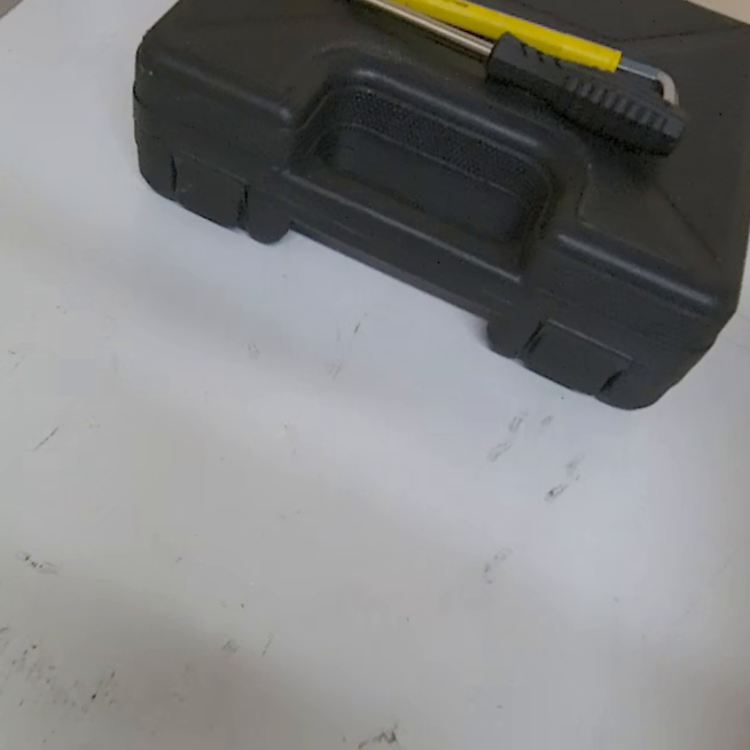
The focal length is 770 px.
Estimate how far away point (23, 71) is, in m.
0.363
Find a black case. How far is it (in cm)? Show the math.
Position in the image: (314, 118)
Endpoints: (172, 7), (746, 242)
Apparent size = √((746 − 172)² + (242 − 7)²) = 620 px
Physical size ≈ 22.4 cm
Distance from the camera = focal length × physical size ÷ apparent size = 770 × 22.4 ÷ 620 = 27.8 cm
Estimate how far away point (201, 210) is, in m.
0.319
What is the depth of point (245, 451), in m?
0.273
